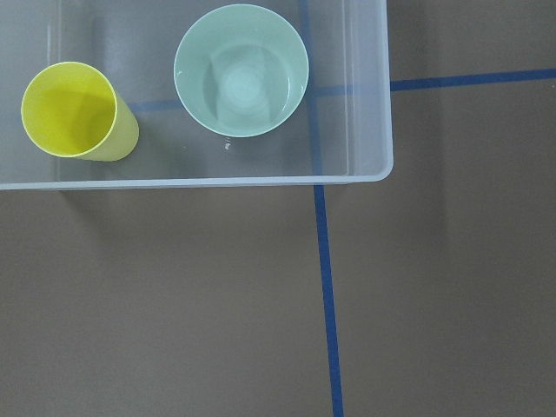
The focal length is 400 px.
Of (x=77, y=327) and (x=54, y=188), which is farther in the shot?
(x=77, y=327)

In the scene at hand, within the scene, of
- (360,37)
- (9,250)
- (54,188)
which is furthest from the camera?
(9,250)

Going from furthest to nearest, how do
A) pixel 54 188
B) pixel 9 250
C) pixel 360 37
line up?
pixel 9 250 > pixel 360 37 > pixel 54 188

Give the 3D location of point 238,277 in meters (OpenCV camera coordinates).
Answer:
(-0.039, 0.065, 0.396)

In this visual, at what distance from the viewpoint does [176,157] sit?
1.319 feet

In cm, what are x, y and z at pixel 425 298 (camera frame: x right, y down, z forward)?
(14.3, 8.5, 39.4)

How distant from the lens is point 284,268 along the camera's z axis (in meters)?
0.396

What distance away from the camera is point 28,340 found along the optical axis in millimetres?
395

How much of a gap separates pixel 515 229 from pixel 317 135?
216 mm

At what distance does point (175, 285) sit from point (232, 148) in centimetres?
14.6

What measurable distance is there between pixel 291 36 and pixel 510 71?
0.224 meters

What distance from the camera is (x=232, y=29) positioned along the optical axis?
1.267 feet

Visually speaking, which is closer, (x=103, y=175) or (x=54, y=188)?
(x=54, y=188)

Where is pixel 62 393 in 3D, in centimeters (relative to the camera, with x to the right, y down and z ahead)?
(-21.1, 17.8, 39.2)

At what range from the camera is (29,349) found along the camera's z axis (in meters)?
0.395

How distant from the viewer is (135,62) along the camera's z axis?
1.334 ft

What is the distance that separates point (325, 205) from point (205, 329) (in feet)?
0.554

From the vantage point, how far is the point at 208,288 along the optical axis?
1.298 ft

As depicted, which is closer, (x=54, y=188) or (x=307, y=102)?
(x=54, y=188)

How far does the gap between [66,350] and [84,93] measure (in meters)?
0.247

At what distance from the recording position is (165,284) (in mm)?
396

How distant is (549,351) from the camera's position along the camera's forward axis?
15.38 inches

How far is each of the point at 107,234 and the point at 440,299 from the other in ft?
1.093
